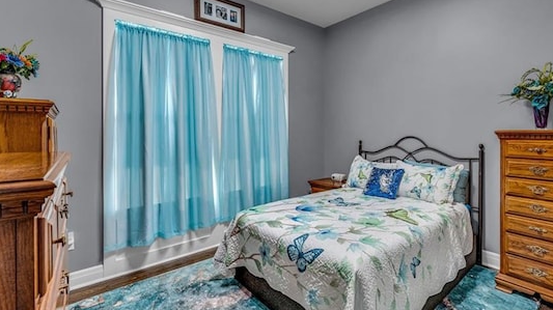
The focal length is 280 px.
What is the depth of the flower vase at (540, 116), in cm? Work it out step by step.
Endpoints: (545, 105), (545, 128)
True span ≈ 18.1 cm
Span in the image = 128 - 105 = 23 px
Distance = focal length × true span / span in the image = 280 × 18.1 / 23 = 220.3 cm
